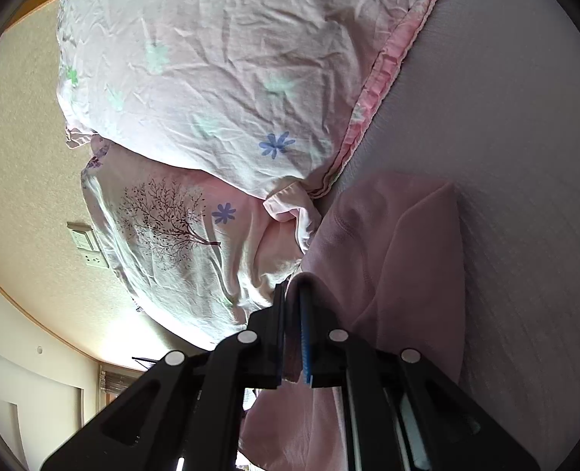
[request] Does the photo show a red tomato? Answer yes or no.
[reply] no
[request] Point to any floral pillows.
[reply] (215, 80)
